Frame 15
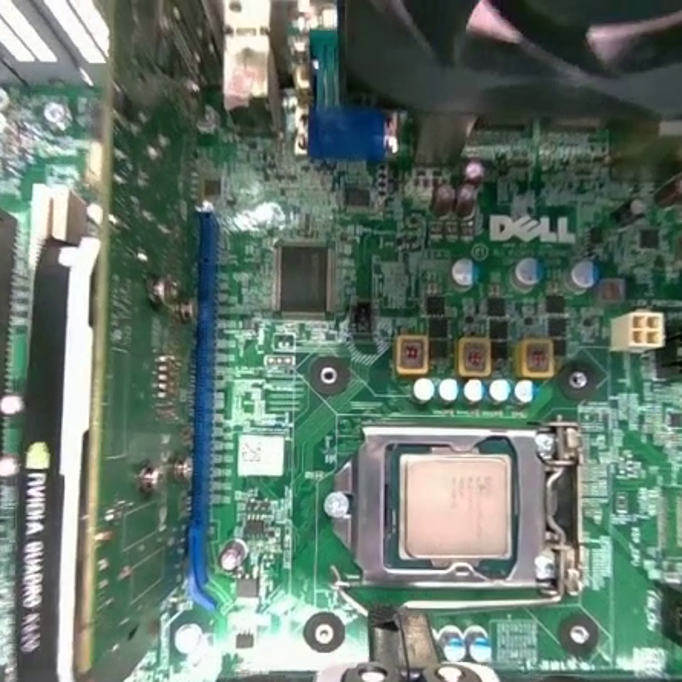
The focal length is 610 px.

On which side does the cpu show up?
right
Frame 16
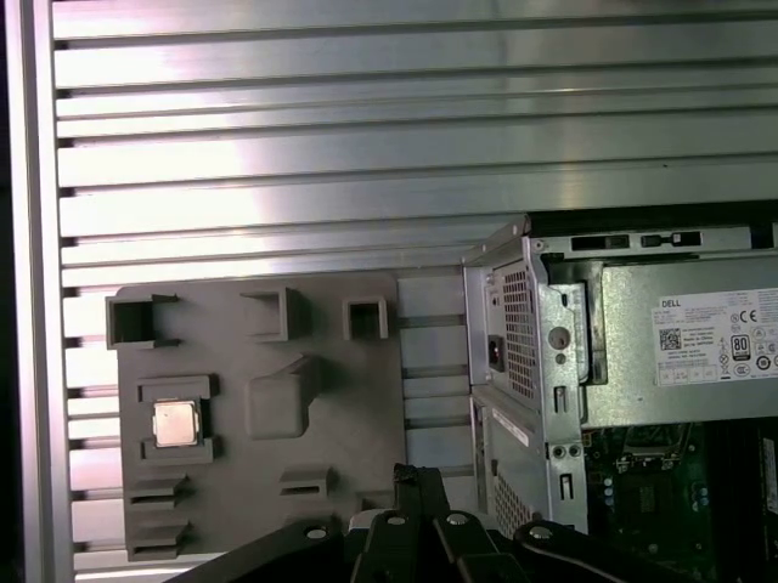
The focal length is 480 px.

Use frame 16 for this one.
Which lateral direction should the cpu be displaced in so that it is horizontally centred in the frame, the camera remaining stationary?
right
